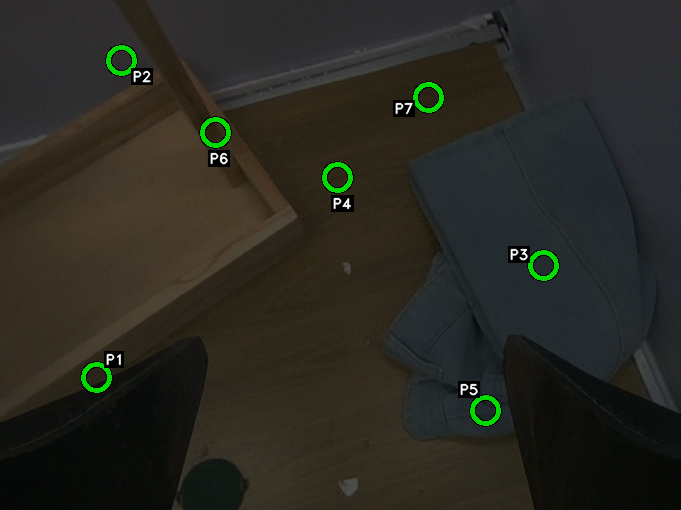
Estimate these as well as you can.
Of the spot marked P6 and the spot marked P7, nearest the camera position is the spot marked P6.
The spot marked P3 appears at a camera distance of forty-two centimetres.
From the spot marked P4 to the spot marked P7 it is fourteen centimetres.
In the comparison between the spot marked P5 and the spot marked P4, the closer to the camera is the spot marked P5.
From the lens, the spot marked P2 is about fifty-five centimetres away.
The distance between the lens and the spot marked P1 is forty-nine centimetres.
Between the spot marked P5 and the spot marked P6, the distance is thirty-three centimetres.
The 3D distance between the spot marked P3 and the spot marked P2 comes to forty-six centimetres.
